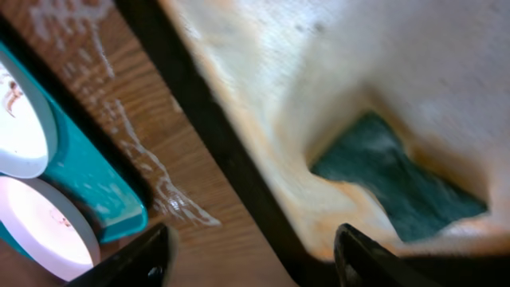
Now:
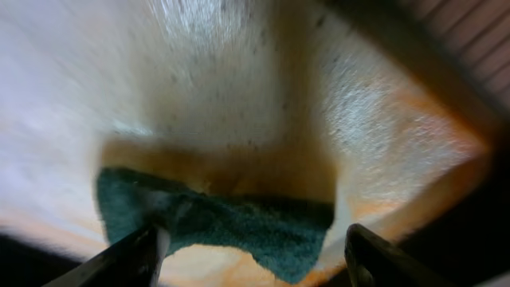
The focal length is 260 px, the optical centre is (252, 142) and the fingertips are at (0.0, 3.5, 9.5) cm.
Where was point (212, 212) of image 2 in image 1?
[403, 172]
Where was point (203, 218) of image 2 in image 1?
[397, 173]
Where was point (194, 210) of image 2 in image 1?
[394, 164]
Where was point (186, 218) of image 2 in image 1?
[389, 166]
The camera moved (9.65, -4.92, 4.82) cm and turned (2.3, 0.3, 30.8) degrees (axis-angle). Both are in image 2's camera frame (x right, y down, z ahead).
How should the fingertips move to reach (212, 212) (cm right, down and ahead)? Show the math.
Match in image 1: (403, 172)
Lens distortion: small
Corrected for the turn = (403, 172) rotated by (-2.3, -0.3, -30.8) degrees = (398, 101)
Shift in x = 398 − 212 = 186 px
Pixels from centre = 398 − 252 = 146 px
Depth = (focal length × move right − pixels from centre × move ahead) ÷ shift = (260 × 9.65 − 146 × 4.82) ÷ 186 = (2509 − 703.72) ÷ 186 = 1805.28 ÷ 186 = 9.7 cm
Right of the camera = (x − centre x) × depth ÷ focal length = (212 − 252) × 9.7 ÷ 260 = -1.5 cm
Down from the camera = (y − centre y) × depth ÷ focal length = (212 − 142) × 9.7 ÷ 260 = 2.6 cm
From the fingertips = (right, down, depth) − fingertips = (-1.5, 2.6, 9.7) − (0.0, 3.5, 9.5) = (-1.5, -0.9, 0.2) cm
Between the fingers? maybe
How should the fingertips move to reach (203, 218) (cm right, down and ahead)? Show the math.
Match in image 1: (397, 173)
Lens distortion: small
Corrected for the turn = (397, 173) rotated by (-2.3, -0.3, -30.8) degrees = (393, 105)
Shift in x = 393 − 203 = 190 px
Pixels from centre = 393 − 252 = 141 px
Depth = (focal length × move right − pixels from centre × move ahead) ÷ shift = (260 × 9.65 − 141 × 4.82) ÷ 190 = (2509 − 679.62) ÷ 190 = 1829.38 ÷ 190 = 9.6 cm
Right of the camera = (x − centre x) × depth ÷ focal length = (203 − 252) × 9.6 ÷ 260 = -1.8 cm
Down from the camera = (y − centre y) × depth ÷ focal length = (218 − 142) × 9.6 ÷ 260 = 2.8 cm
From the fingertips = (right, down, depth) − fingertips = (-1.8, 2.8, 9.6) − (0.0, 3.5, 9.5) = (-1.8, -0.7, 0.1) cm
Between the fingers? yes
